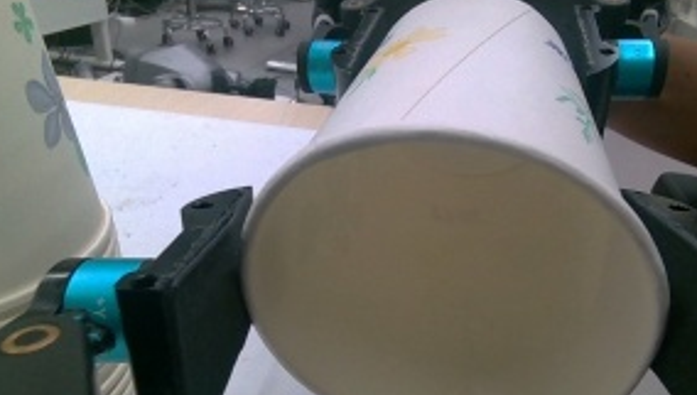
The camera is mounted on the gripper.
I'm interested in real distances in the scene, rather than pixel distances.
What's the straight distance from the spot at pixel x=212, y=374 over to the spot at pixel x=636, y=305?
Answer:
around 65 millimeters
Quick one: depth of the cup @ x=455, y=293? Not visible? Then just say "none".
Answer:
around 82 millimeters
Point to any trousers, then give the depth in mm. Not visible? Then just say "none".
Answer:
none
